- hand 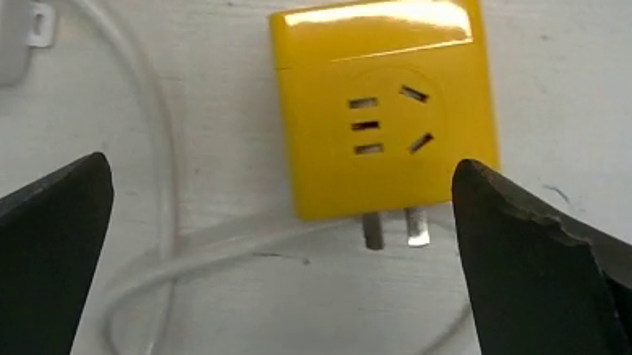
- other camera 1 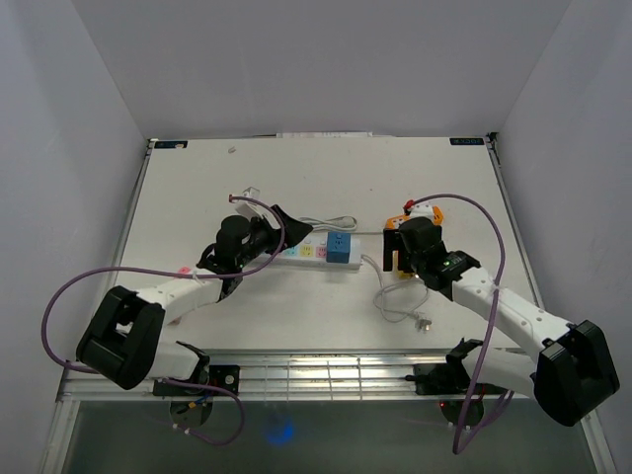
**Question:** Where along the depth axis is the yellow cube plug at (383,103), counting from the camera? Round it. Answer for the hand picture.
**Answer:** ~17 cm

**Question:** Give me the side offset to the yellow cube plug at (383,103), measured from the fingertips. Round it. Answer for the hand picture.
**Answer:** 3 cm right

